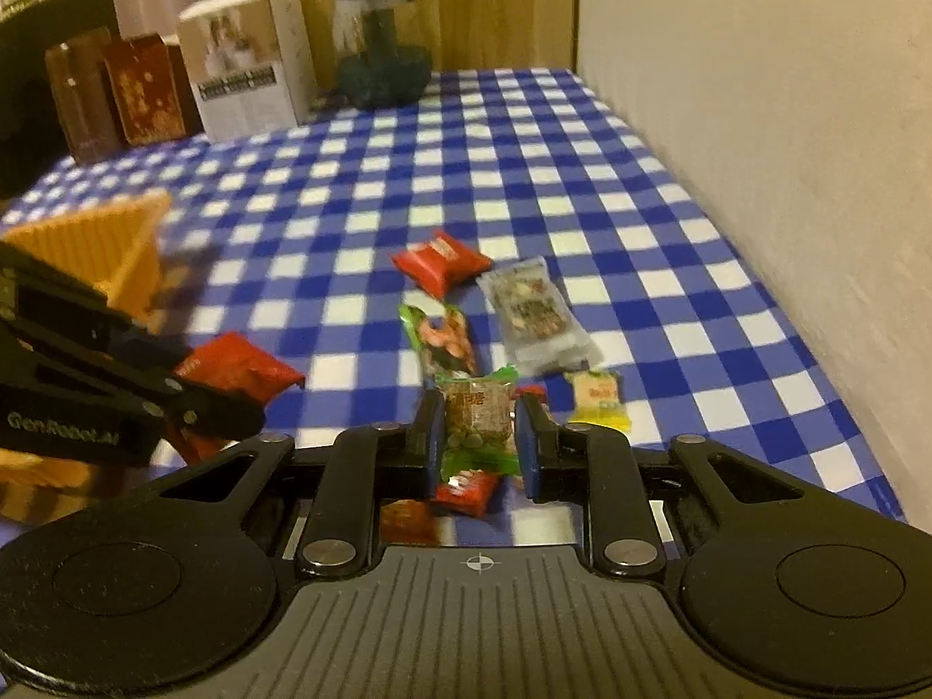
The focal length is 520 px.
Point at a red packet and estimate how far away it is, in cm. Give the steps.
Location: (444, 262)
Edges: (428, 241), (457, 284)
Span in the image = sqrt((457 - 428)^2 + (284 - 241)^2) = 52 px
Physical span: about 3.5 cm
Depth = focal length * physical span / span in the image = 520 * 3.5 / 52 = 35.0 cm
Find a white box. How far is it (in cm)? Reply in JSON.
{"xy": [245, 39], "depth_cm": 52.2}
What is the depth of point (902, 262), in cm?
20.0
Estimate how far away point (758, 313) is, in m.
0.313
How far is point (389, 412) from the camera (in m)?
0.273
